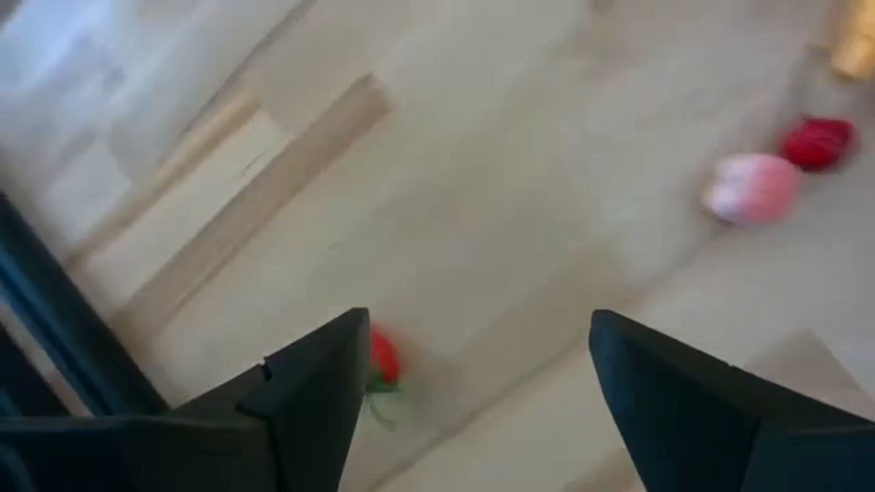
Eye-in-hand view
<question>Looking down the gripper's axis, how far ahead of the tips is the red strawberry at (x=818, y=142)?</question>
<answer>around 8.5 centimetres</answer>
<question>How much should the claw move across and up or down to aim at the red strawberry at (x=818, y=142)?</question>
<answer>right: 14.1 centimetres / up: 3.6 centimetres</answer>
